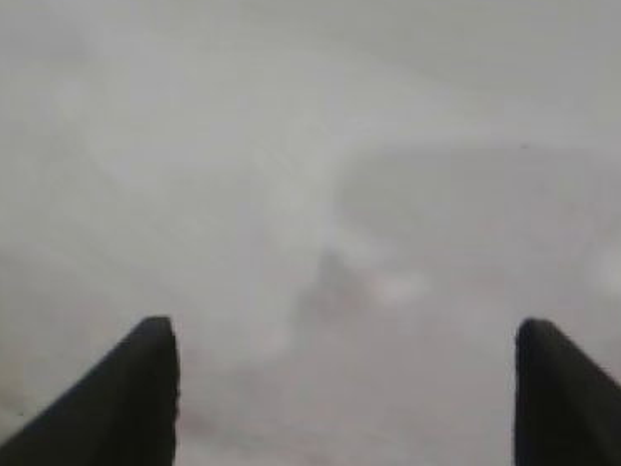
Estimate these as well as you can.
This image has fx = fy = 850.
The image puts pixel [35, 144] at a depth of 0.31 meters.
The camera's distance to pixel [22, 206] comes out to 0.31 meters.
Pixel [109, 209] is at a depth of 0.30 meters.
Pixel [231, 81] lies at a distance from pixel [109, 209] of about 0.06 meters.
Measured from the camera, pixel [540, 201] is 0.27 meters away.
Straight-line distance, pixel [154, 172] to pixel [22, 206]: 0.05 meters.
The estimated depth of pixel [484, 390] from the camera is 0.27 meters.
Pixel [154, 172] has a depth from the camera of 0.30 meters.
